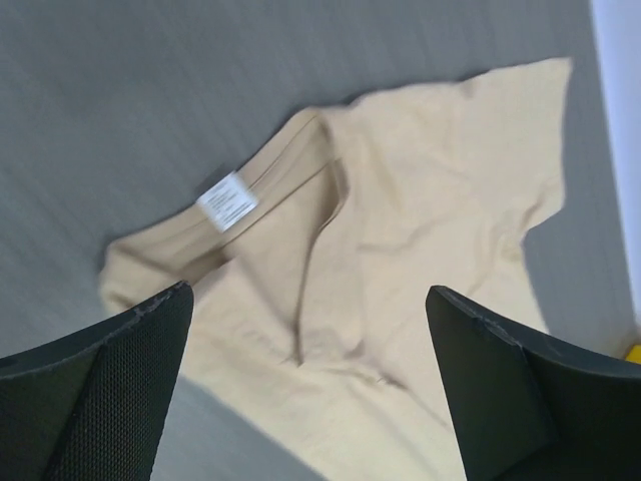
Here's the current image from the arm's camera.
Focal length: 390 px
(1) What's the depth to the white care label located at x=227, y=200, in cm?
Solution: about 27.4 cm
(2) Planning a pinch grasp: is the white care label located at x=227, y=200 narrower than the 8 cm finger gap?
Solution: yes
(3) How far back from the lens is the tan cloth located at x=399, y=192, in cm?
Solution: about 34.7 cm
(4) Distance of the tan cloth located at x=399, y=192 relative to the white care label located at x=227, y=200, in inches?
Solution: about 6.0 in
